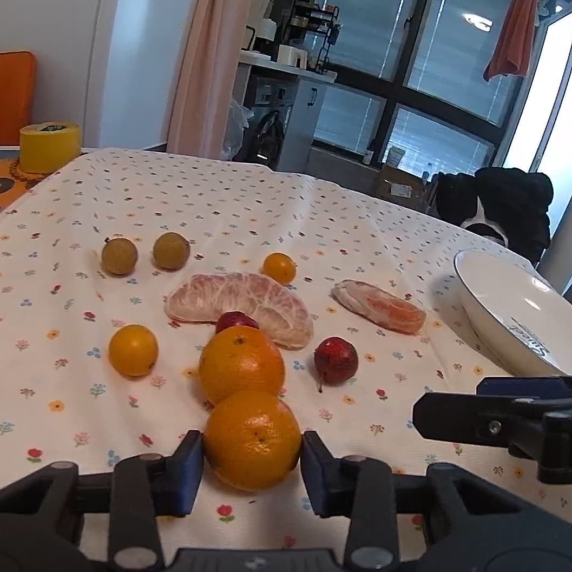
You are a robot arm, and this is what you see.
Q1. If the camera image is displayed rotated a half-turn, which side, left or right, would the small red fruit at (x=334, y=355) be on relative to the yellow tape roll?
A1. left

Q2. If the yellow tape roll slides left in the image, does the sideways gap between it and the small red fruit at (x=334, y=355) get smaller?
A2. no

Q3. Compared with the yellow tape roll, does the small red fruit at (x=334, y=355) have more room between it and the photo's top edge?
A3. yes

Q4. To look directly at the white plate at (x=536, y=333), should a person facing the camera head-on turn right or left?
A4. left

